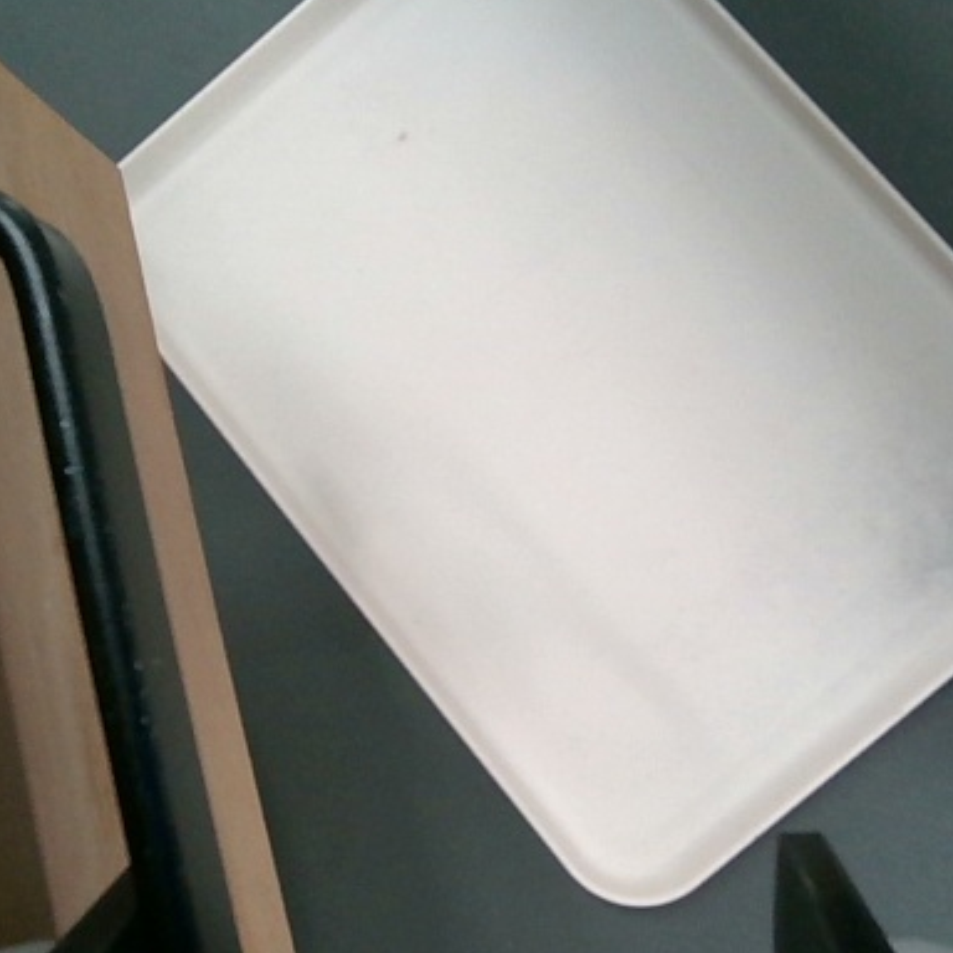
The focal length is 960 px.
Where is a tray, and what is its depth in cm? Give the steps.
Location: (648, 425)
Opposite edges: (305, 5), (899, 718)
Span in the image = sqrt((899 - 305)**2 + (718 - 5)**2) = 928 px
Physical span ~ 38.1 cm
Depth = focal length * physical span / span in the image = 960 * 38.1 / 928 = 39.4 cm
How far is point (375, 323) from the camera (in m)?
0.40
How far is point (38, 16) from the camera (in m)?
0.42
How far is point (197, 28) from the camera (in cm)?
41.1
